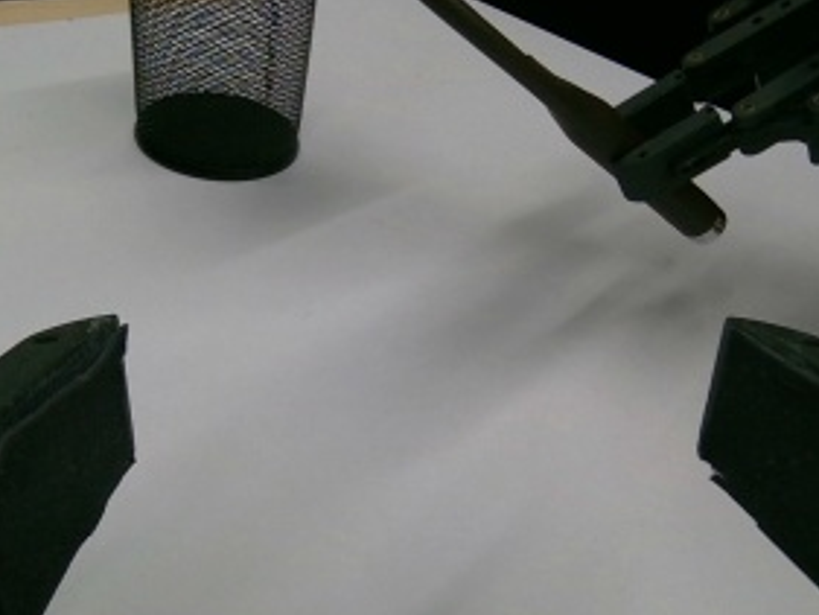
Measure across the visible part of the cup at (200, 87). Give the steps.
True size ~ 7.6 cm
Endpoints: (135, 87), (304, 87)
Size in the image = 304 - 135 = 169 px
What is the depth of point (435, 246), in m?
0.301
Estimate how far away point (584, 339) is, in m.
0.272
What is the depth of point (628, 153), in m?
0.244
